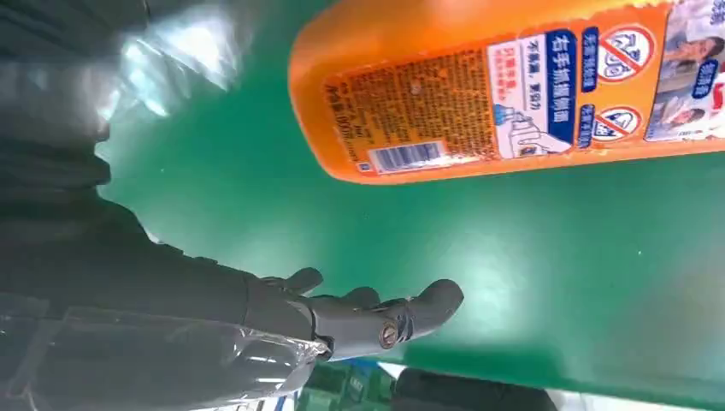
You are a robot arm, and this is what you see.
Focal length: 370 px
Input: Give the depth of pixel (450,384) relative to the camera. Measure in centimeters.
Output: It's 59.8 cm away.
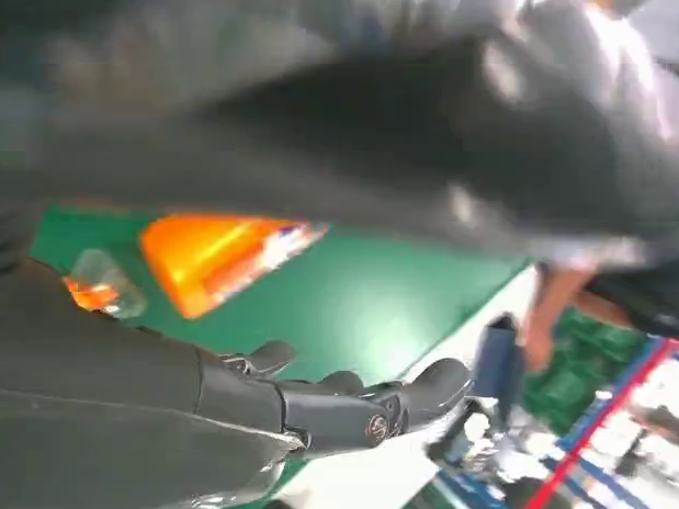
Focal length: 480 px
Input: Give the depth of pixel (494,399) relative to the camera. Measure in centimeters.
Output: It's 110.9 cm away.
